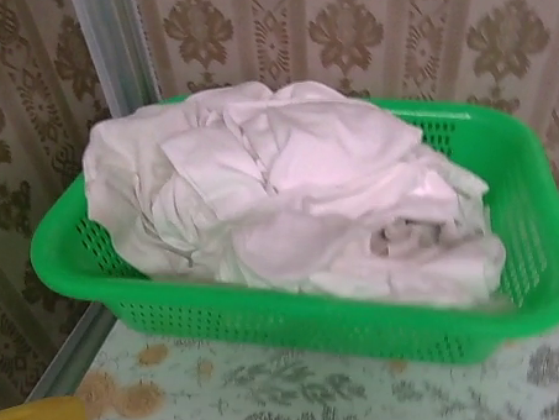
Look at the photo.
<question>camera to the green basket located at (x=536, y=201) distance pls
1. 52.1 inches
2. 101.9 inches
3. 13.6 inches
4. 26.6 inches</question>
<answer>3.</answer>
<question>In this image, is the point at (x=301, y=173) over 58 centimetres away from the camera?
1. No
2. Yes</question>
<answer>1.</answer>
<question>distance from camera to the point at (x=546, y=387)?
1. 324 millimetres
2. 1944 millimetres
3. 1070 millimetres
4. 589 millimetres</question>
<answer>1.</answer>
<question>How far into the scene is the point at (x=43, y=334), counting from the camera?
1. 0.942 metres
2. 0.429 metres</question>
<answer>2.</answer>
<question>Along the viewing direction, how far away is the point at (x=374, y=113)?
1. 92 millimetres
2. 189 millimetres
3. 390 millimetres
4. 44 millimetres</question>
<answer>3.</answer>
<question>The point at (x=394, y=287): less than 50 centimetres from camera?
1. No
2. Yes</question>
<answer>2.</answer>
